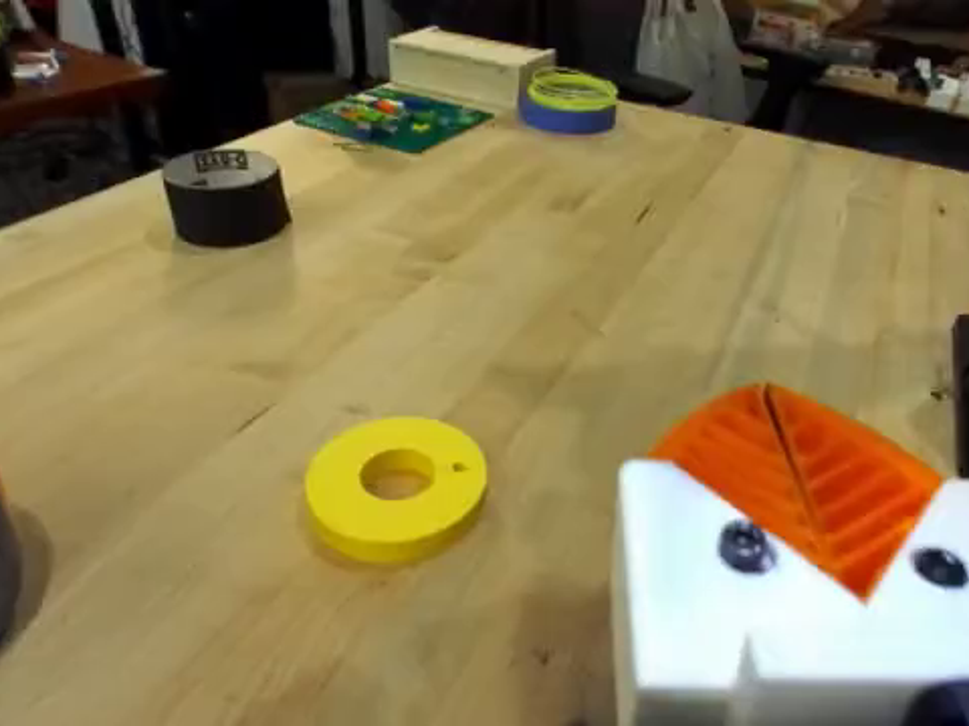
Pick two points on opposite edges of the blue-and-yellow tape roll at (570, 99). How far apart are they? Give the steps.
Real size ≈ 11.4 cm
Opposite edges: (519, 100), (616, 100)
Size in the image = 616 - 519 = 97 px
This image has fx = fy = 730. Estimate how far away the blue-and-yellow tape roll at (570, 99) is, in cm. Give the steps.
Distance = focal length × real size / size in the image = 730 × 11.4 / 97 = 85.8 cm
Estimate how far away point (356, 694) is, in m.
0.290
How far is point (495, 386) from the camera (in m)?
0.459
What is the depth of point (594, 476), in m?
0.402
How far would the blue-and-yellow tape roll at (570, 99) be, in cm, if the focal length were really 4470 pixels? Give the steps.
Distance = focal length × real size / size in the image = 4470 × 11.4 / 97 = 525.3 cm
